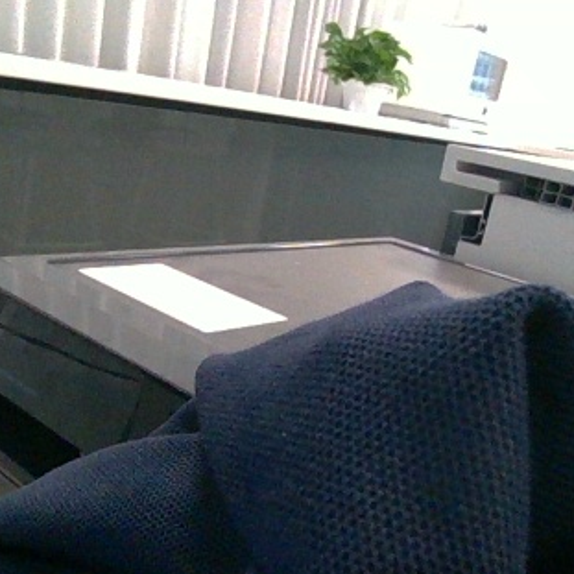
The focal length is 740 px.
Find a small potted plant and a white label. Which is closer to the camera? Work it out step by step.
Small potted plant: pixel (362, 63), depth: about 234.9 cm
White label: pixel (191, 299), depth: about 47.2 cm
Compare the depths: 47.2 < 234.9
Closer: white label
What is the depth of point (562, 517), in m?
0.07
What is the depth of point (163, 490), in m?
0.10
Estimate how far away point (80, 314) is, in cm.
40.5
